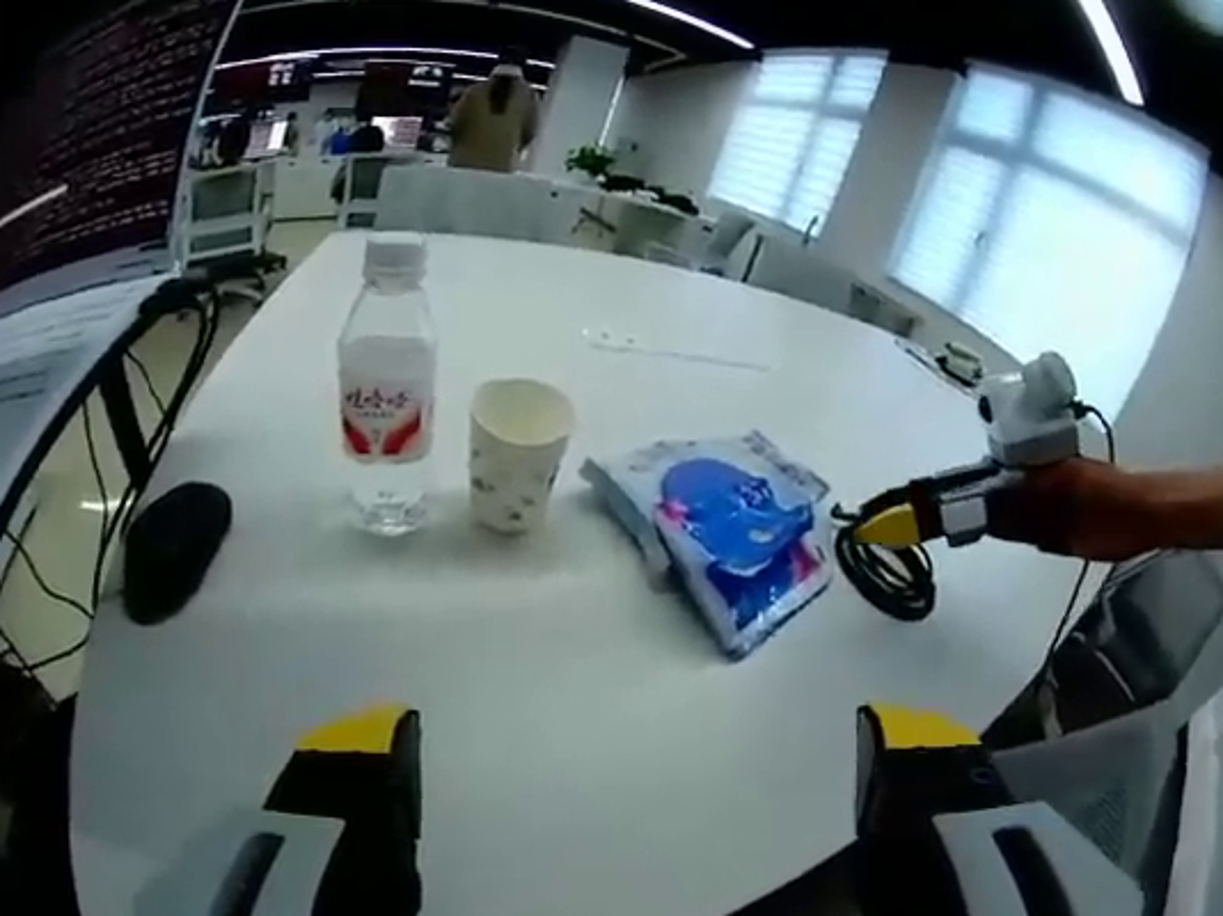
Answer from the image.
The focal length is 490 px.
Q1. Does the paper cup measure less than 10 centimetres from side to side? (yes/no)
A1. Yes.

Q2. How far are the round white table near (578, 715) and the paper cup near (518, 452) from each other? No need to be exact.
A2. 14 centimetres.

Q3. What size is the paper cup along its longest edge? No need to be exact.
A3. 10 centimetres.

